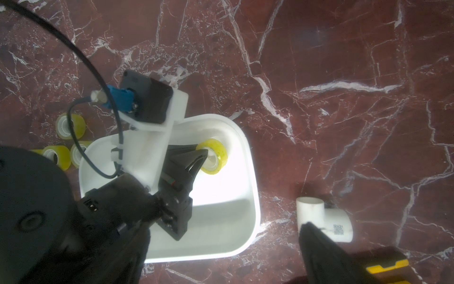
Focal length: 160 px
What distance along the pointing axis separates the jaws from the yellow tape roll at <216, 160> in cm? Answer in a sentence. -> The forward distance from the fingertips along the gripper's axis to the yellow tape roll at <216, 160> is 13.9 cm.
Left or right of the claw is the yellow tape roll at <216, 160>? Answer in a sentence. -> The yellow tape roll at <216, 160> lies to the gripper's left.
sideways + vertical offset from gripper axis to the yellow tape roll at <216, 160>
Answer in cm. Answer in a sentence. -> The alignment correction needed for the yellow tape roll at <216, 160> in the gripper frame is 1.1 cm left and 4.5 cm down.
